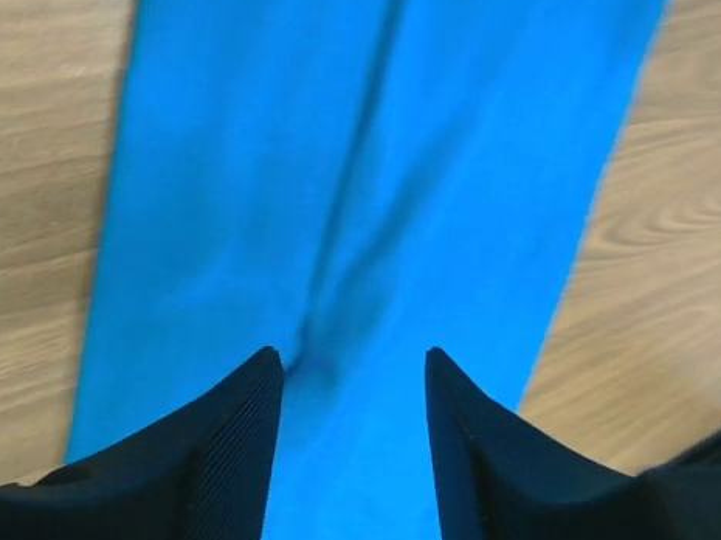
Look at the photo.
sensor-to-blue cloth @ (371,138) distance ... 0.206 meters.
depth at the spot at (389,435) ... 0.260 meters.
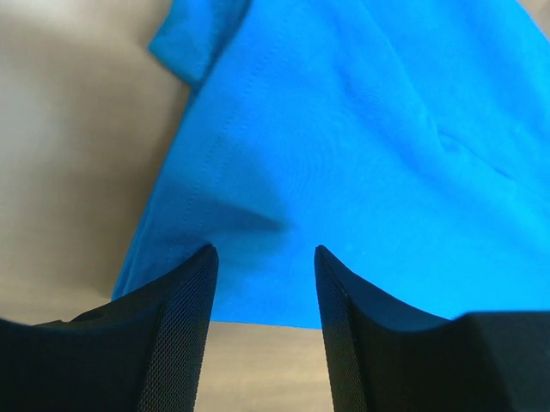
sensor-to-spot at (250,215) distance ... 0.150 meters.
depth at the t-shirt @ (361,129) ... 0.154 meters.
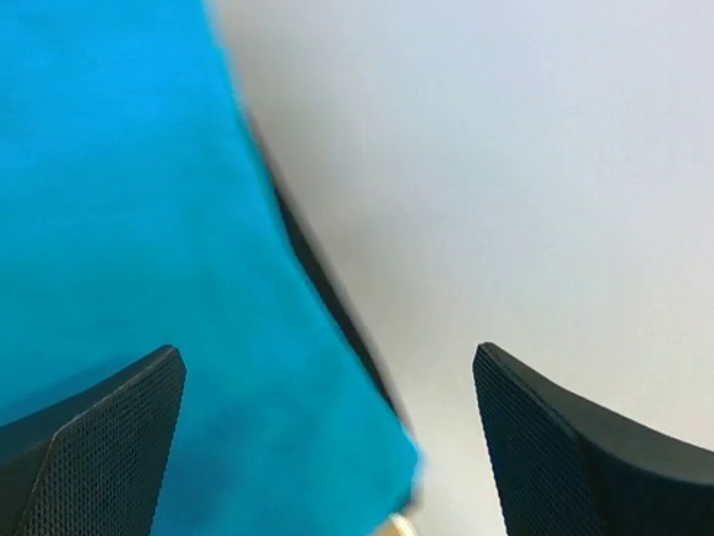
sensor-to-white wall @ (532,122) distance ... 0.207 meters.
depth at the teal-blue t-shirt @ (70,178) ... 0.162 meters.
